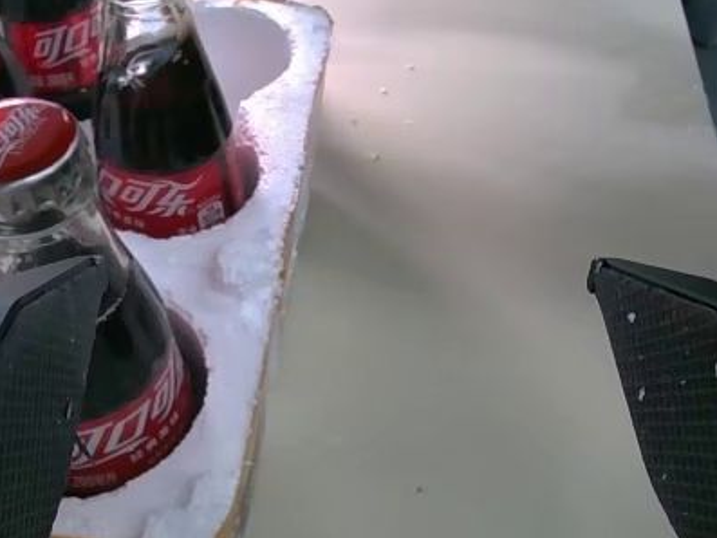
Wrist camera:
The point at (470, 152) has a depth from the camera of 16.3 in.
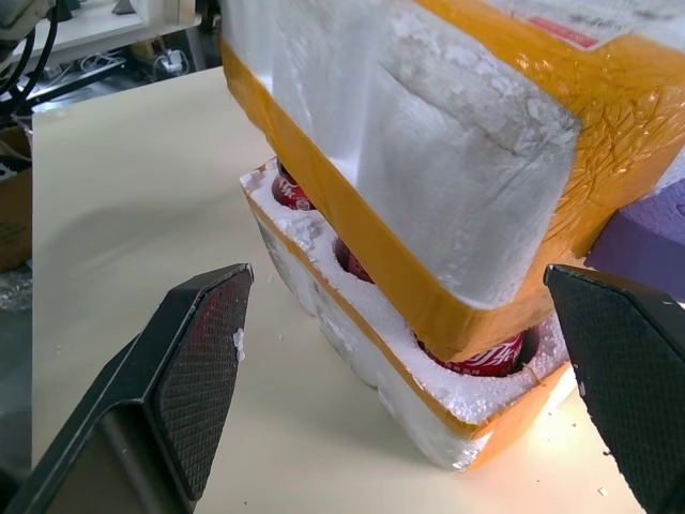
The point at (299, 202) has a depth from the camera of 12.0 in.
